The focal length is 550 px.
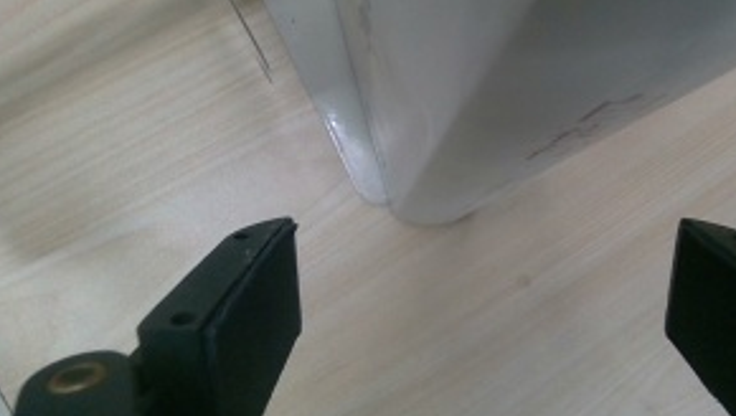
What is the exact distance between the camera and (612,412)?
0.781 ft

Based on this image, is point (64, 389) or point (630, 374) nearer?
point (64, 389)

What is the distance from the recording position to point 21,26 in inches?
9.82

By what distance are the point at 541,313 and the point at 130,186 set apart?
18.7cm

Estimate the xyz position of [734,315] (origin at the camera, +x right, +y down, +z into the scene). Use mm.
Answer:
(55, 16, 77)

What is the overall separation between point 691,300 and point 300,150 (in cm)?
18.5

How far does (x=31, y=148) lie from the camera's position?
0.803 feet

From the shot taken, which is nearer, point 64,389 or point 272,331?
point 64,389

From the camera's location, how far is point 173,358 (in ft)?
0.226

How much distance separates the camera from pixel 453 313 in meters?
0.242

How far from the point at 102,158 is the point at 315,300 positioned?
0.353 feet

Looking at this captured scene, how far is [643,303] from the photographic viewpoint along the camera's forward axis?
24.4 centimetres

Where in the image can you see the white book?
[501,29]

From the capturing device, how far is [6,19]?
0.819ft

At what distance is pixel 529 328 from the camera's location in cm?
24.2

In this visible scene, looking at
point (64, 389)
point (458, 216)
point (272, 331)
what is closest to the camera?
point (64, 389)

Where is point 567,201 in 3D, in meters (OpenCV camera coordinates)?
(0.093, -0.003, 0.249)

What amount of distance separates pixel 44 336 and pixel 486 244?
18.8cm
